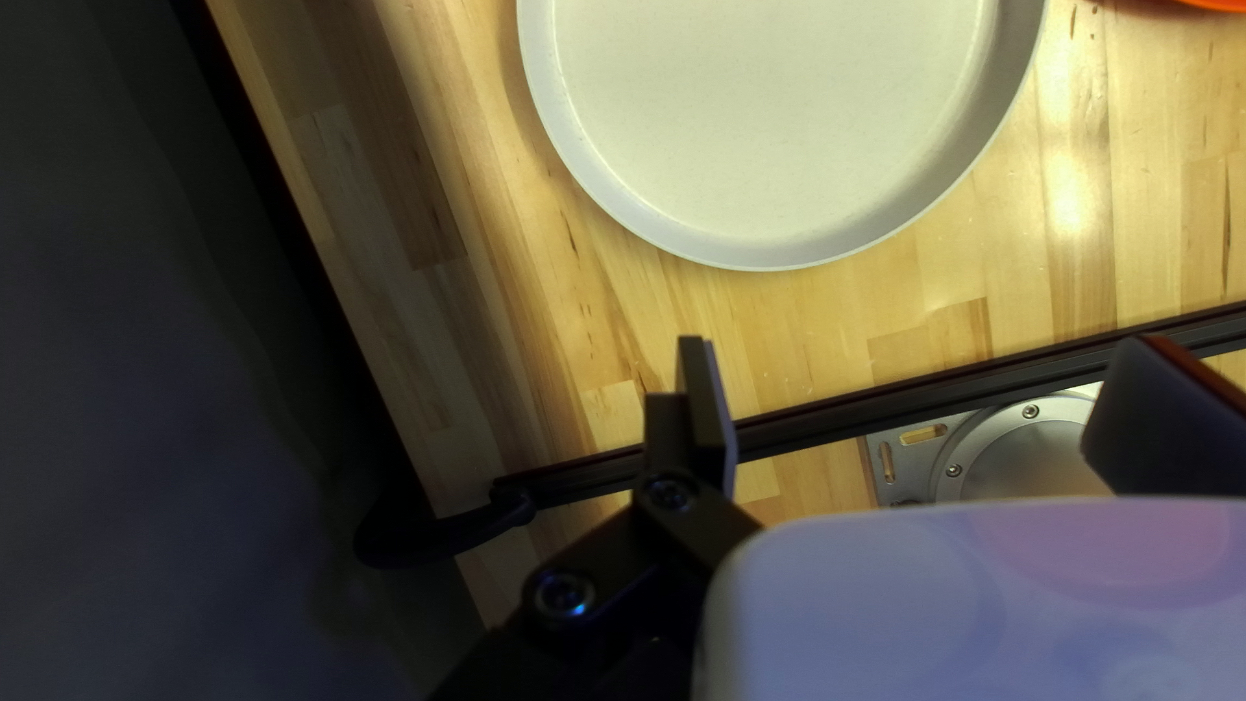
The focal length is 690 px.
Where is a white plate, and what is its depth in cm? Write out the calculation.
Location: (768, 125)
Edge pixels: (549, 135), (993, 135)
Size in pixels = 993 - 549 = 444 px
True size: about 22.4 cm
Depth = focal length * true size / size in pixels = 690 * 22.4 / 444 = 34.8 cm
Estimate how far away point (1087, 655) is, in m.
0.063
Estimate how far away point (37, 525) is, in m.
0.308
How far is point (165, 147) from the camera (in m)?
0.431
